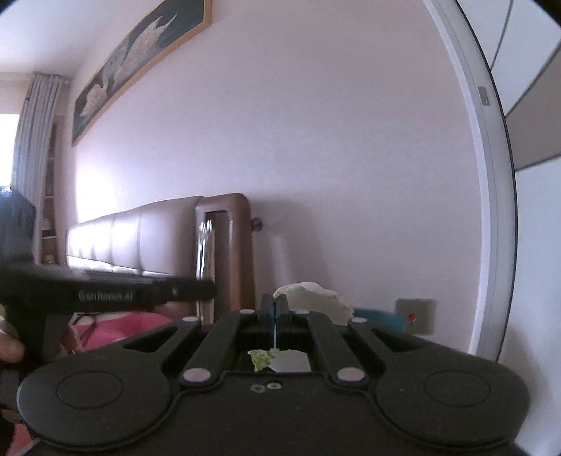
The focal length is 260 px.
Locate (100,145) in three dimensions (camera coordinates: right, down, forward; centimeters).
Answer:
(-91.4, -48.8, 107.3)

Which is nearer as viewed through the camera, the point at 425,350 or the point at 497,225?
the point at 425,350

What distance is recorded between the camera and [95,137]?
110.2 centimetres

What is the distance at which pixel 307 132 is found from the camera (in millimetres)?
546

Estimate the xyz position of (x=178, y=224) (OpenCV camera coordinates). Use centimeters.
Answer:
(-26.3, -3.9, 67.6)

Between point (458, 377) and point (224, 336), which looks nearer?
point (458, 377)

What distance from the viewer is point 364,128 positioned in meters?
0.48

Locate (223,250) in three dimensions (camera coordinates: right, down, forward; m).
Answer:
(-0.128, 0.029, 0.634)

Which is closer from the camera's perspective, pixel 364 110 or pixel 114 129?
pixel 364 110

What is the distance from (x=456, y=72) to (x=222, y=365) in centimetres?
60.5

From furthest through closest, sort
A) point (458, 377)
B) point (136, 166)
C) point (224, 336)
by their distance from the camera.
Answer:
point (136, 166) > point (224, 336) > point (458, 377)

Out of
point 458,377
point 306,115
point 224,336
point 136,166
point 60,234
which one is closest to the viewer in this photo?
point 458,377

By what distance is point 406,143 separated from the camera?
1.443 feet

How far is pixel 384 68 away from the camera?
1.401ft

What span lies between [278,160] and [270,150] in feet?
0.11

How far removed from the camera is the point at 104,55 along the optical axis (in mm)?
1027

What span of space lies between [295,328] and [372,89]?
537 mm

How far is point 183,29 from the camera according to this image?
2.139 feet

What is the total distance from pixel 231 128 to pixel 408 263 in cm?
54.3

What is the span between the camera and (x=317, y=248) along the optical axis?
0.57 meters

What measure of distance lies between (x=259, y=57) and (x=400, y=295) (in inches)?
26.68

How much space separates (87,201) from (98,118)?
1.606 ft

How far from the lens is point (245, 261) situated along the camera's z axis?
1.909 ft
